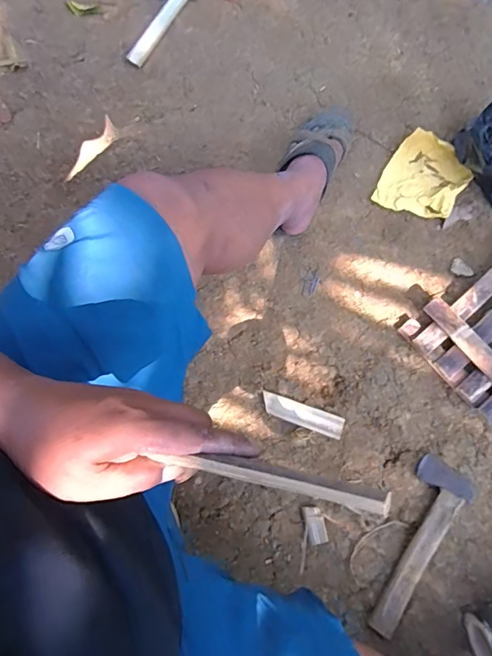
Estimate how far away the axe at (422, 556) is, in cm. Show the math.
Endpoints: (458, 471), (368, 624)
True size: about 27.7 cm
Size in pixels = sqrt((458 - 368)^2 + (624 - 471)^2) = 178 px
Focal length: about 460 px
Distance from the camera = focal length * true size / size in pixels = 460 * 27.7 / 178 = 71.6 cm
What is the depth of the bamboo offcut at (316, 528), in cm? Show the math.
Endpoints: (310, 506), (319, 545)
True size: about 6.4 cm
Size in pixels = sqrt((319 - 310)^2 + (545 - 506)^2) = 40 px
Distance from the camera = focal length * true size / size in pixels = 460 * 6.4 / 40 = 73.6 cm
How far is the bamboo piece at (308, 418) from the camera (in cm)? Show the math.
Endpoints: (263, 401), (343, 430)
True size: about 14.4 cm
Size in pixels = sqrt((343 - 263)^2 + (430 - 401)^2) = 85 px
Distance from the camera = focal length * true size / size in pixels = 460 * 14.4 / 85 = 77.9 cm
